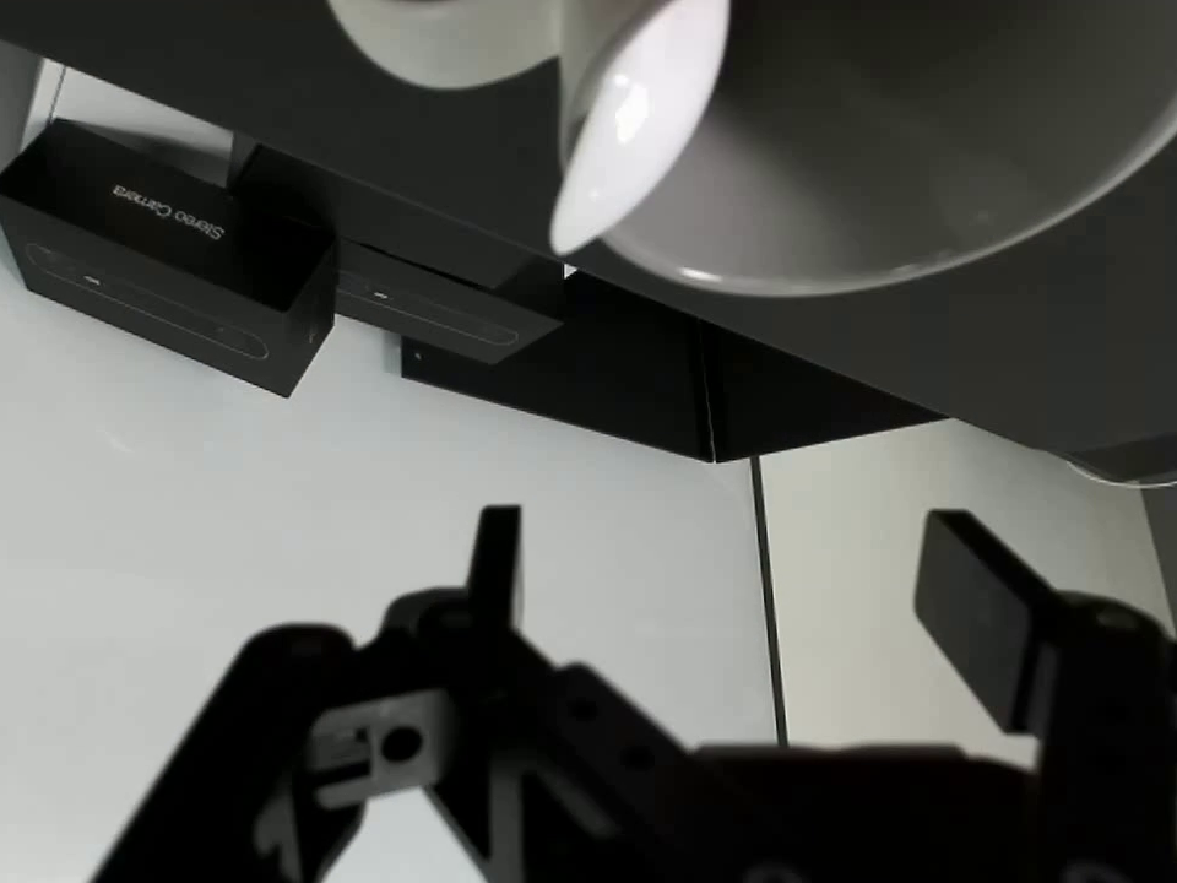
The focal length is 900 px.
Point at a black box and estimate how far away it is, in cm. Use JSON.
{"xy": [199, 271], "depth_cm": 56.7}
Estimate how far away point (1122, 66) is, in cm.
12.5
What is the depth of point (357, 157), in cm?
32.4
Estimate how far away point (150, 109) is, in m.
0.597
